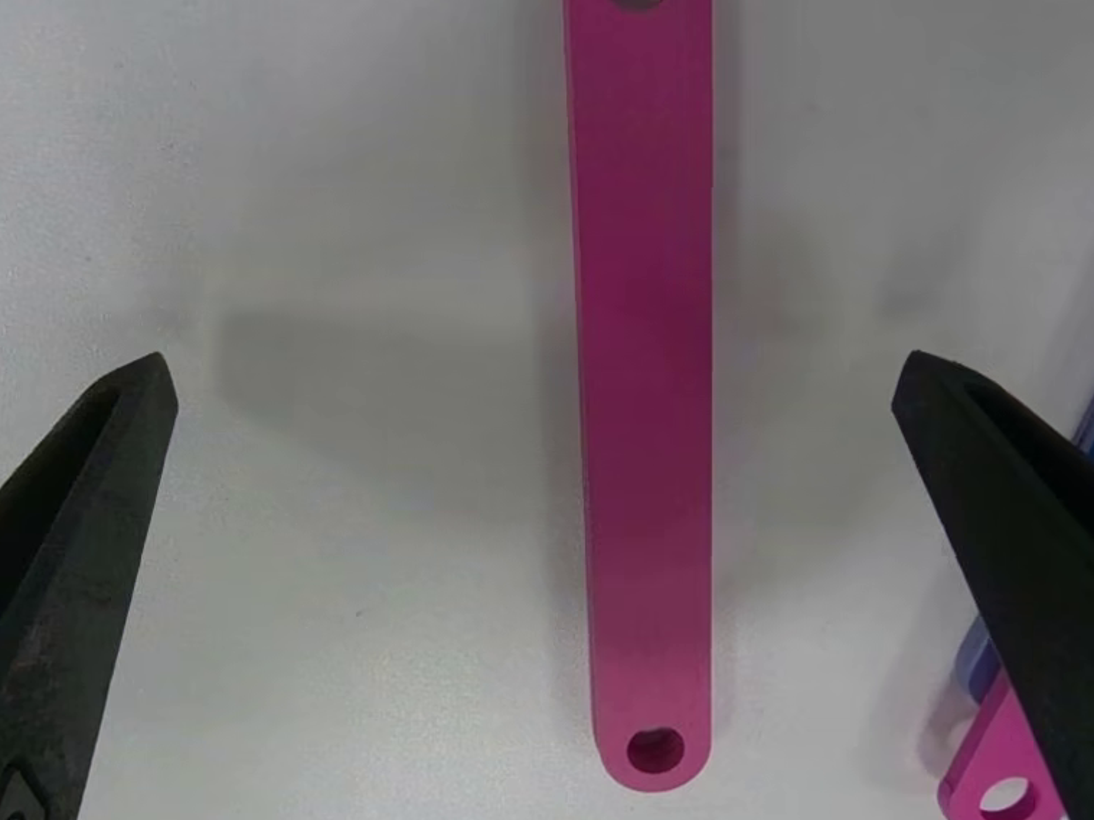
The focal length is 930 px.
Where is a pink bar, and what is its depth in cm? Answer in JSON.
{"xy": [636, 49], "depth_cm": 11.4}
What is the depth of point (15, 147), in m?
0.123
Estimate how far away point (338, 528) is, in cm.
14.1
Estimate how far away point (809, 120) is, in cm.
12.3
